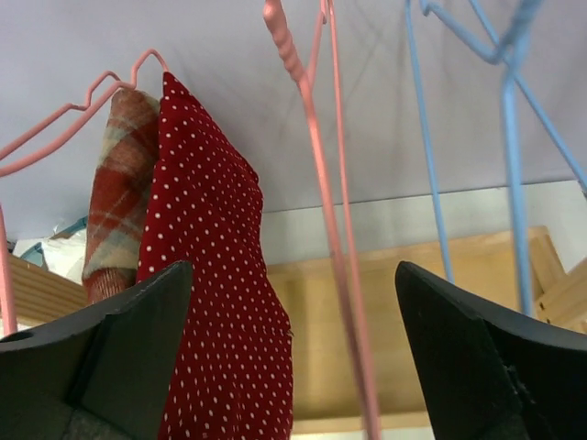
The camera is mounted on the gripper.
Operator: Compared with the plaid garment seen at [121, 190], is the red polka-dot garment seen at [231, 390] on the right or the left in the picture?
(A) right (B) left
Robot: (A)
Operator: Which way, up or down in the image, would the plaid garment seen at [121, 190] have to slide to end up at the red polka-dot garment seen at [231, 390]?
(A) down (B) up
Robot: (A)
